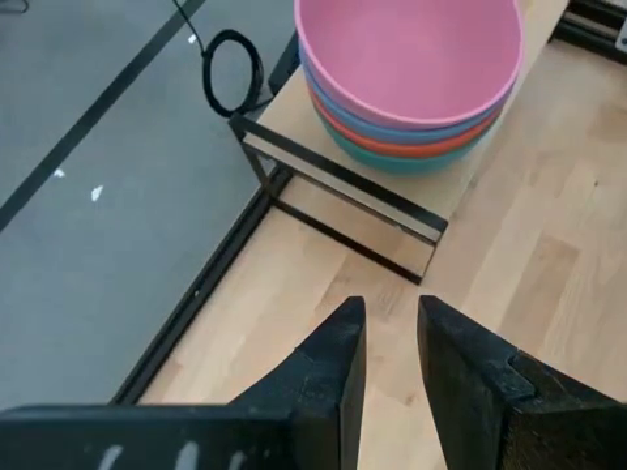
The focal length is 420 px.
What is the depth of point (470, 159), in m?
0.38
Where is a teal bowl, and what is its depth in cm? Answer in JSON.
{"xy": [397, 165], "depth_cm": 30.6}
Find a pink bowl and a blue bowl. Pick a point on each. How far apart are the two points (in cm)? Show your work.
Pink bowl: pixel (414, 59), depth: about 33.1 cm
Blue bowl: pixel (385, 135), depth: about 27.2 cm
Offset across the image: about 7.9 cm
Depth offset = 33.1 - 27.2 = 5.9 cm
Straight-line distance = sqrt(offset across the image^2 + depth offset^2) = sqrt(7.9^2 + 5.9^2) = 9.9 cm
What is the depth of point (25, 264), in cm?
139.0
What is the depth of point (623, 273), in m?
0.49
